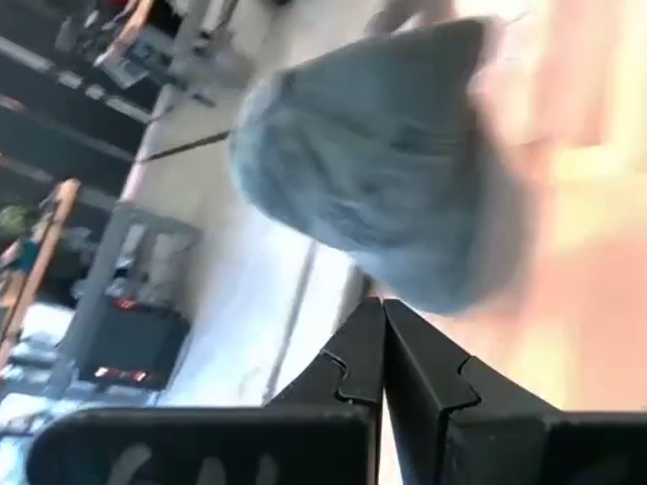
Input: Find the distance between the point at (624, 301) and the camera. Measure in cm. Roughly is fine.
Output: Depth: 25 centimeters.
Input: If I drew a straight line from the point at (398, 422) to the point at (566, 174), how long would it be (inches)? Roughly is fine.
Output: Approximately 11 inches.
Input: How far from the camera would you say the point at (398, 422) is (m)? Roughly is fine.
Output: Close to 0.09 meters.
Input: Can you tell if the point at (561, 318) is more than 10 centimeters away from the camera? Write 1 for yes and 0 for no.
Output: 1
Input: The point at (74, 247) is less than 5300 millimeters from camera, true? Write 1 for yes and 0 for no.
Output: 1
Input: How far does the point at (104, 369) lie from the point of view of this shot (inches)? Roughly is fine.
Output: I'd estimate 102 inches.
